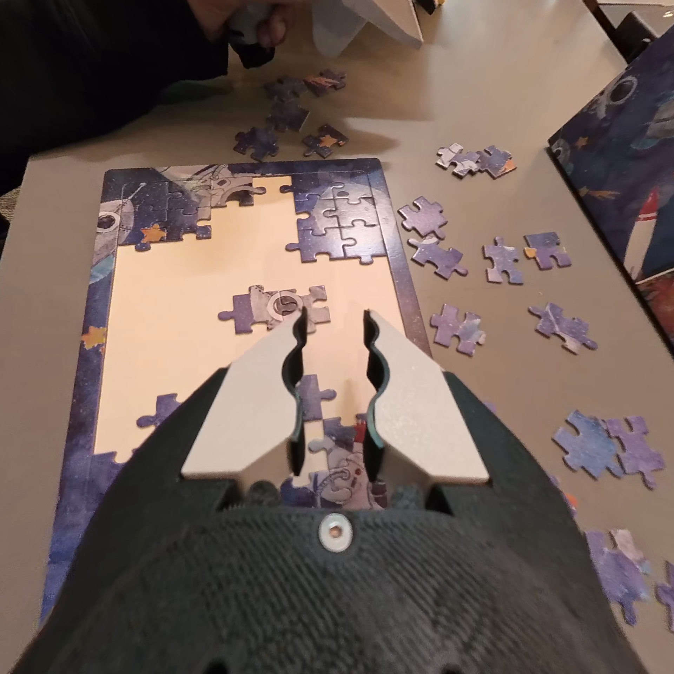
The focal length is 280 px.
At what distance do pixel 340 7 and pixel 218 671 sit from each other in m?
0.30

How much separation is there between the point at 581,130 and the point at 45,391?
430mm

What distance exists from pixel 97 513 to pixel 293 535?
41mm

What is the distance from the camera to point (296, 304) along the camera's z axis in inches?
7.55

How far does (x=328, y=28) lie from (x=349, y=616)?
0.997 feet

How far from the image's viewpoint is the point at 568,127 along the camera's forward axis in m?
0.24

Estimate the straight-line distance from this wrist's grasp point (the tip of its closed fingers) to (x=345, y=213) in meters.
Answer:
0.11

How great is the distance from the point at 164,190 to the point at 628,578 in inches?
15.01

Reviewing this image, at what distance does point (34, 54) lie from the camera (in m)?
0.19

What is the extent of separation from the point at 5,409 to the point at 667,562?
1.238ft

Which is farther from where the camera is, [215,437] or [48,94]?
[48,94]

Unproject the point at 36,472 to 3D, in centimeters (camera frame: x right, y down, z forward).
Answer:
(-15.9, 7.2, 14.9)

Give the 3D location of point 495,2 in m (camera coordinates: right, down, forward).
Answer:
(0.189, -0.400, 0.338)

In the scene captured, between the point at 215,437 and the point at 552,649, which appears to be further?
the point at 215,437

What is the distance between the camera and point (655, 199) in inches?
7.94

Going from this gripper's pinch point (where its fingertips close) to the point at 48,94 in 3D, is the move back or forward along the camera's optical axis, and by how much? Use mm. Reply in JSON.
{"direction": "forward", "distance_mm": 49}

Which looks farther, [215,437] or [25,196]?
[25,196]

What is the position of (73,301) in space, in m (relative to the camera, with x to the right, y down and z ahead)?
(-0.169, -0.023, 0.182)

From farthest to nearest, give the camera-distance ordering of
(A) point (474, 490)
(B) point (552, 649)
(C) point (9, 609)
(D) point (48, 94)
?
(D) point (48, 94) → (C) point (9, 609) → (A) point (474, 490) → (B) point (552, 649)

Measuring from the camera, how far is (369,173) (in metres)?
0.24

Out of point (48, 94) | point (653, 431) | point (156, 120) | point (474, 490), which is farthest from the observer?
point (156, 120)

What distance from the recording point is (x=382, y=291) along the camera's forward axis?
7.91 inches

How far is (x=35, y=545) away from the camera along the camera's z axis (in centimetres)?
13.9

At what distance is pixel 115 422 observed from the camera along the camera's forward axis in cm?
16.0

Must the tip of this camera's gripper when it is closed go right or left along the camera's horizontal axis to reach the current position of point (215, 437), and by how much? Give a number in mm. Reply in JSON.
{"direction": "left", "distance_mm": 30}

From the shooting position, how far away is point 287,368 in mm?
97

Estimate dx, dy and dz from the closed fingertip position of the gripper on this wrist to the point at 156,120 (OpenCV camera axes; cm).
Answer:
(-15.2, -16.8, 8.6)
